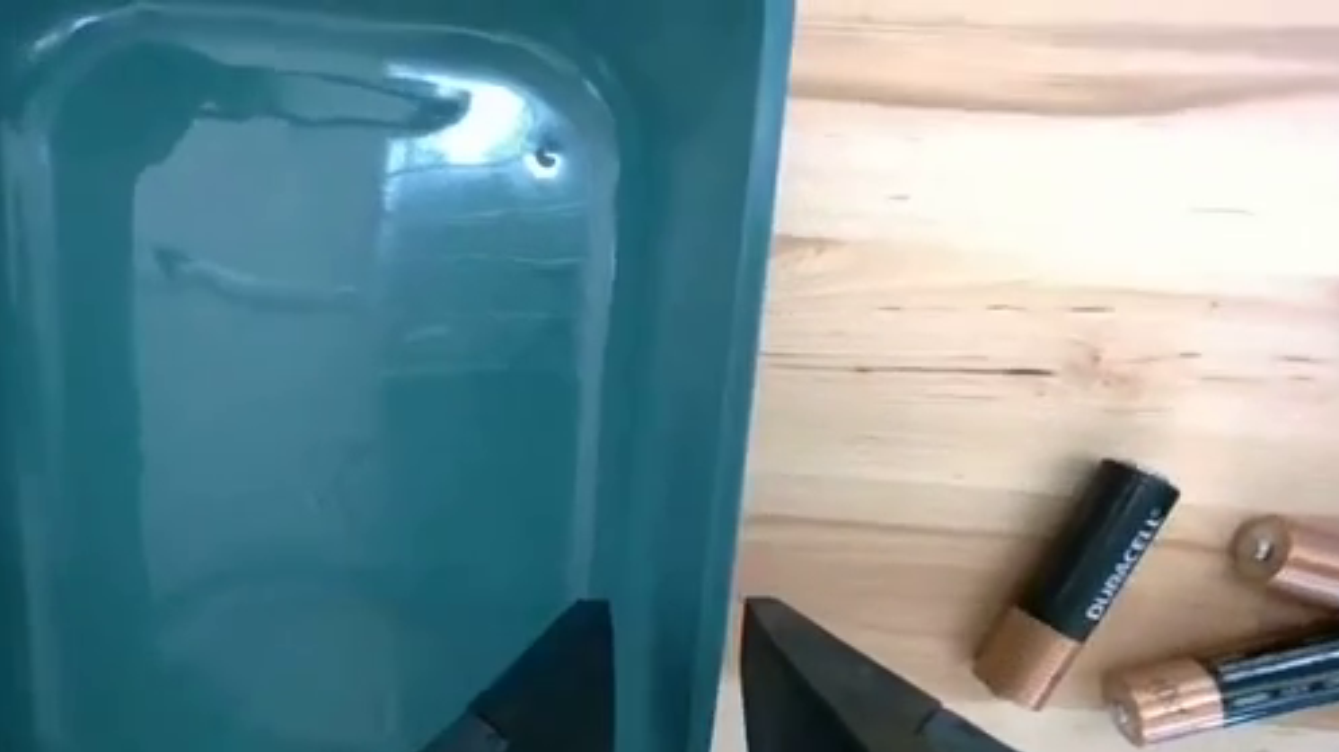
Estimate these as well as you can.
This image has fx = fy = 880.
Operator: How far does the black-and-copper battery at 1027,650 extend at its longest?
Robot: 2 inches.
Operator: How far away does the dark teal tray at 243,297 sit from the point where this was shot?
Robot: 6 inches.
